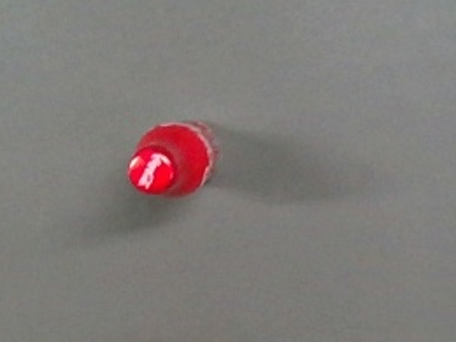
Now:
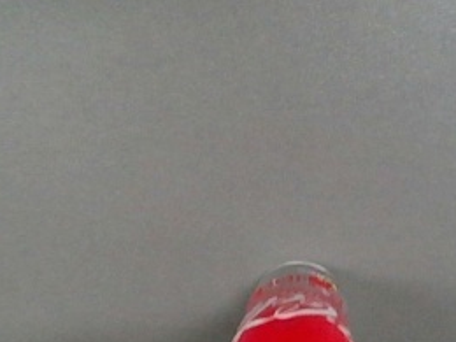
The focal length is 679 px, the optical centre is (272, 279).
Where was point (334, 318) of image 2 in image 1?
[198, 137]
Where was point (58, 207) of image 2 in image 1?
[34, 84]
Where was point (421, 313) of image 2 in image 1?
[270, 154]
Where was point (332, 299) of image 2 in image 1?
[205, 133]
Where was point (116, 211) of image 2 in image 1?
[72, 86]
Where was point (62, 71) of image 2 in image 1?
out of view
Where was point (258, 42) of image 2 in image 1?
out of view
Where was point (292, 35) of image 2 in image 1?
out of view
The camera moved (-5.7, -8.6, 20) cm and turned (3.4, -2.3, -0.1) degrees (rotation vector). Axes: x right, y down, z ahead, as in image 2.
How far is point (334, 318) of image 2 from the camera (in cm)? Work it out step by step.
Same point in image 1: (198, 137)
Lens distortion: small
With the camera's turn undone = (198, 137) rotated by (-3.4, 2.3, 0.1) degrees = (226, 179)
Disparity in y = 179 - 318 = -139 px
Pixels from centre = 179 - 279 = -100 px
Depth = (focal length × move down - pixels from centre × move ahead) / disparity = (679 × (-8.6) - (-100) × 20) / (-139) = (-5839.4 - (-2000)) / (-139) = -3839.4 / (-139) = 27.6 cm
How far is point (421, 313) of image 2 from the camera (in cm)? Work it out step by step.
Same point in image 1: (270, 154)
Lens distortion: small
With the camera's turn undone = (270, 154) rotated by (-3.4, 2.3, 0.1) degrees = (297, 195)
Disparity in x = 297 - 421 = -124 px
Pixels from centre = 297 - 272 = 25 px
Depth = (focal length × move right - pixels from centre × move ahead) / disparity = (679 × (-5.7) - 25 × 20) / (-124) = (-3870.3 - 500) / (-124) = -4370.3 / (-124) = 35.2 cm
